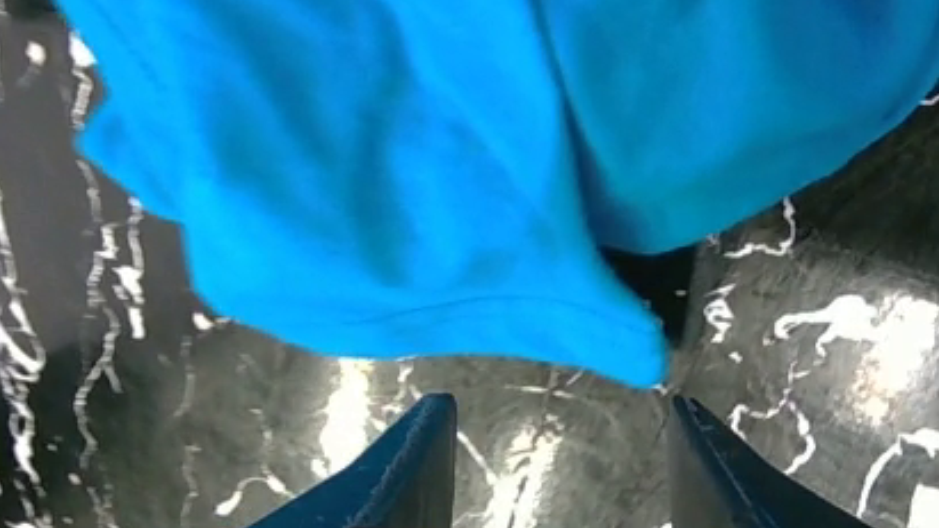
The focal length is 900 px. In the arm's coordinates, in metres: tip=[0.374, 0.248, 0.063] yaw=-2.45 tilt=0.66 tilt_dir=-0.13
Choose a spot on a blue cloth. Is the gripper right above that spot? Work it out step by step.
Blue cloth: pixel (446, 14)
Going straight down, the gripper lands at: (640, 335)
Gap right in the picture ≈ -0.019 m
Gap up in the picture ≈ 0.063 m
Picture right, in the arm's axes = (cos(yaw), sin(yaw)) = (cos(-2.45), sin(-2.45)) = (-0.770, -0.638)
Picture up, in the arm's axes = (-sin(yaw), cos(yaw)) = (0.638, -0.770)
Move = gap right × picture right + gap up × picture up = -0.019 × (-0.770, -0.638) + 0.063 × (0.638, -0.770) = (0.055, -0.036) m
Goal = tip + move = (0.374, 0.248) + (0.055, -0.036) = (0.429, 0.212) m
Distance to move = √(0.055² + (-0.036)²) = 0.066 m
Lined up (within 0.02 m)? 0.066 ≥ 0.02, so no
